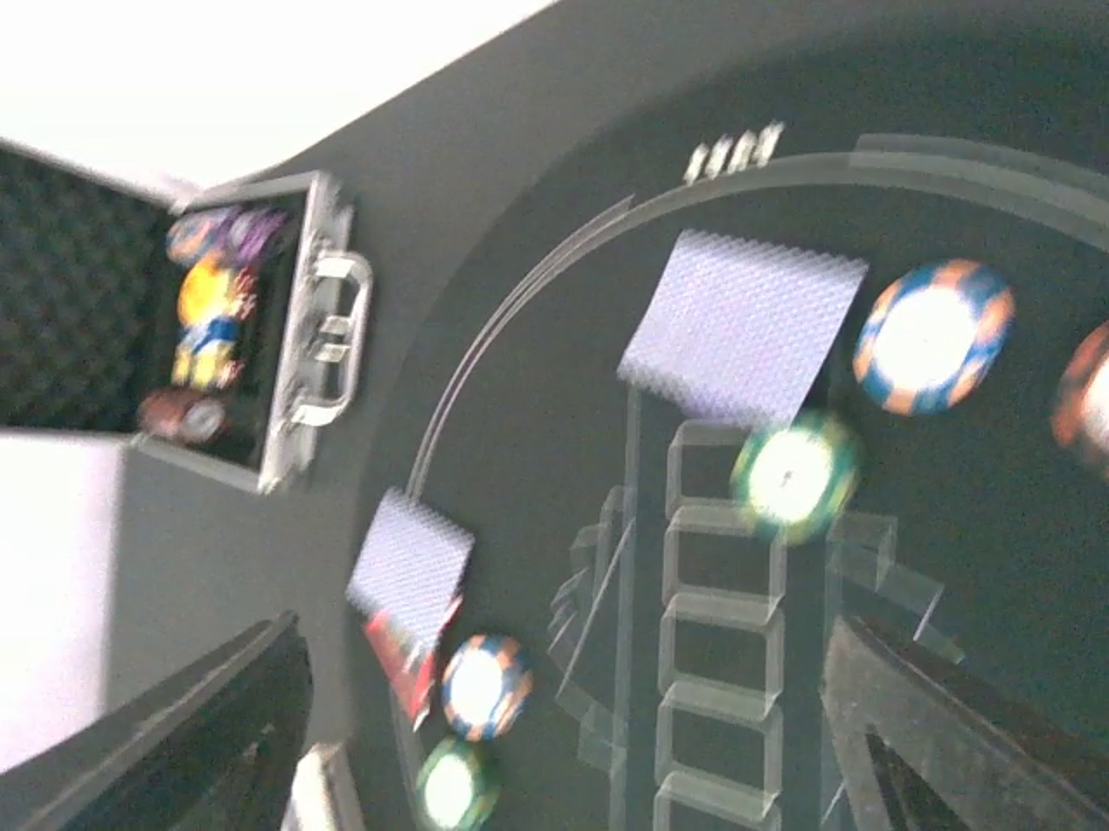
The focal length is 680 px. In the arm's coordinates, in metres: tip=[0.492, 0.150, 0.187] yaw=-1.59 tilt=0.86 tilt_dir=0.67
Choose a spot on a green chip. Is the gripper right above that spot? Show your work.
Green chip: pixel (794, 476)
Where the gripper would land: (869, 581)
Gap right in the picture ~ -0.019 m
Gap up in the picture ~ 0.037 m
Picture right, in the arm's axes = (cos(yaw), sin(yaw)) = (cos(-1.59), sin(-1.59)) = (-0.019, -1.000)
Picture up, in the arm's axes = (-sin(yaw), cos(yaw)) = (1.000, -0.019)
Move = gap right * picture right + gap up * picture up = -0.019 * (-0.019, -1.000) + 0.037 * (1.000, -0.019) = (0.037, 0.018) m
New position = tip + move = (0.492, 0.150) + (0.037, 0.018) = (0.529, 0.168) m
Length of the move = sqrt(0.037**2 + 0.018**2) = 0.041 m
Lined up (within 0.02 m)? 0.041 >= 0.02, so no
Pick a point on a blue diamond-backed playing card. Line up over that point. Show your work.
Blue diamond-backed playing card: pixel (745, 315)
Where the gripper would land: (869, 581)
Gap right in the picture ~ -0.038 m
Gap up in the picture ~ 0.102 m
Picture right, in the arm's axes = (cos(yaw), sin(yaw)) = (cos(-1.59), sin(-1.59)) = (-0.019, -1.000)
Picture up, in the arm's axes = (-sin(yaw), cos(yaw)) = (1.000, -0.019)
Move = gap right * picture right + gap up * picture up = -0.038 * (-0.019, -1.000) + 0.102 * (1.000, -0.019) = (0.103, 0.036) m
New position = tip + move = (0.492, 0.150) + (0.103, 0.036) = (0.595, 0.186) m
Length of the move = sqrt(0.103**2 + 0.036**2) = 0.109 m
Lined up already (within 0.02 m)? 0.109 >= 0.02, so no
